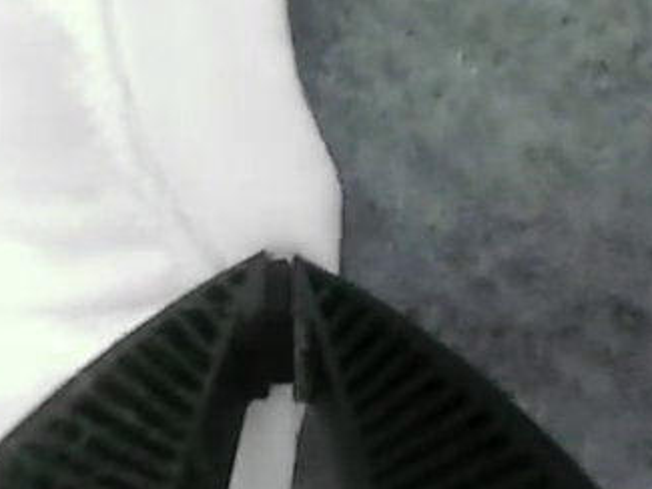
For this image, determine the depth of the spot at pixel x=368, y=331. 0.114 meters
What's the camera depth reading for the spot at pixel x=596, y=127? 0.120 meters
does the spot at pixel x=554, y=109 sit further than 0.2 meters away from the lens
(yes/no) no
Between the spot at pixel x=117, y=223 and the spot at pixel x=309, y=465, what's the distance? 0.047 meters
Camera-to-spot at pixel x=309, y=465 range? 0.141 meters
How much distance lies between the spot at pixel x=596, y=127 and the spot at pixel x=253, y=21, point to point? 0.048 meters
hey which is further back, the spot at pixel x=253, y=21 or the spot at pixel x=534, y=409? the spot at pixel x=534, y=409
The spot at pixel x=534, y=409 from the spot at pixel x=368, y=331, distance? 0.039 meters
